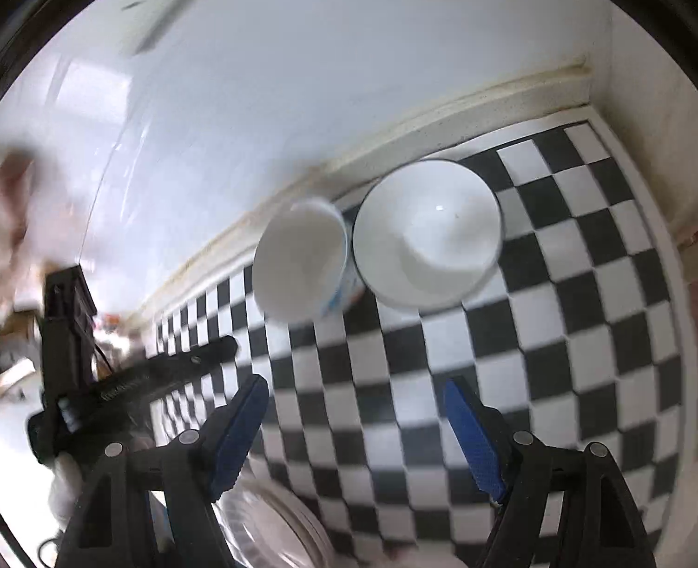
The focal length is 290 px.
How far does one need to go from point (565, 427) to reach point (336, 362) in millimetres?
225

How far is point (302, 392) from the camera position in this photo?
0.995 feet

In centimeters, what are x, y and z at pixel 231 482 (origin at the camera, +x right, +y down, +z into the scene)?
(-3.4, 5.7, 6.3)

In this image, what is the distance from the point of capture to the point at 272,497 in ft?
0.848

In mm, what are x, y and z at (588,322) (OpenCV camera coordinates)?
(183, 26, 162)

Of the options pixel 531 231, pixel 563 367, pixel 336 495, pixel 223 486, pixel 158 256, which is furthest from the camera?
pixel 158 256

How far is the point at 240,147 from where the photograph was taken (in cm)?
19.5

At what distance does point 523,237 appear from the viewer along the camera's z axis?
20.3 centimetres

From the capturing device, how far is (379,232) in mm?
259

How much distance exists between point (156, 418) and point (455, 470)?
0.700 m

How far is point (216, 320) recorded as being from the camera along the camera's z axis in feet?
1.379

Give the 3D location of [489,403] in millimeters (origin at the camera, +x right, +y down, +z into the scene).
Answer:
(112, 94, 197)

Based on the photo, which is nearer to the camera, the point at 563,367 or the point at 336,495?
the point at 563,367

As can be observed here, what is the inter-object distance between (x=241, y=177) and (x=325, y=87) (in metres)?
0.113

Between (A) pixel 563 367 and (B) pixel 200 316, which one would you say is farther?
(B) pixel 200 316

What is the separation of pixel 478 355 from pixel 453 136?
0.184m

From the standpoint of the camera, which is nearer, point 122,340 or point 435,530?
point 435,530

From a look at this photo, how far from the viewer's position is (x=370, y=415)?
0.253 metres

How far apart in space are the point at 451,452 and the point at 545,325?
0.131 m

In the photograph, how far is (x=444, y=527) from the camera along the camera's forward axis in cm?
18.6

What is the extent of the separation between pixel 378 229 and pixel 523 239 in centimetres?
12.9

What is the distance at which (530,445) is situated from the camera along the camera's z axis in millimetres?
58

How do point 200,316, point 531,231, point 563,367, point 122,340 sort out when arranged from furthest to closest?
point 122,340
point 200,316
point 531,231
point 563,367
